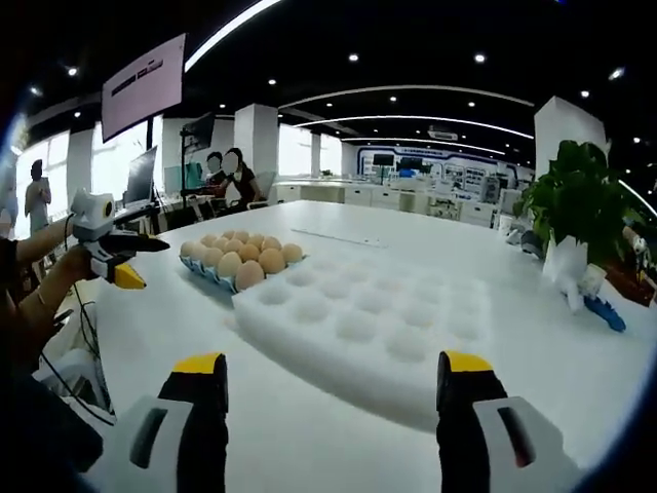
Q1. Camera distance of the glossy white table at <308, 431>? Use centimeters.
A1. Maybe 12.3 cm.

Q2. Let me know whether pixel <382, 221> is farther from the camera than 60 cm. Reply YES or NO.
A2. YES.

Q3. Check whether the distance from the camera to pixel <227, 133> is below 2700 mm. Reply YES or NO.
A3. NO.

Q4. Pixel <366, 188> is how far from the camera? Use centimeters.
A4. Around 281.8 cm.

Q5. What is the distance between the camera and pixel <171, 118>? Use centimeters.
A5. That's 317.9 cm.

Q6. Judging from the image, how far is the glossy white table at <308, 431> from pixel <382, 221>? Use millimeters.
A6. Just about 805 mm.

